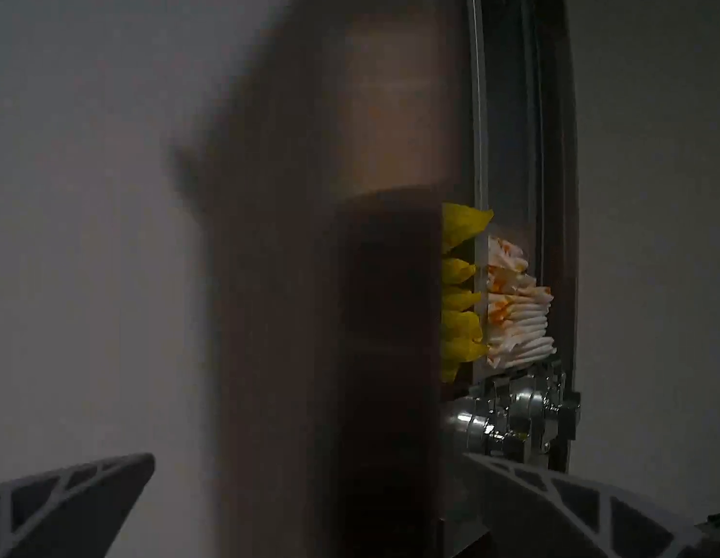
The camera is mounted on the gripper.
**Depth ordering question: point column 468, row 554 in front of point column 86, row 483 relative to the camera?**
No.

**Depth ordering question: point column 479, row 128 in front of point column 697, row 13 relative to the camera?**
Yes.

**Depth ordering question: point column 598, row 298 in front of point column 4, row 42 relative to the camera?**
No.

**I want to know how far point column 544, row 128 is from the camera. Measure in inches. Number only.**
21.3

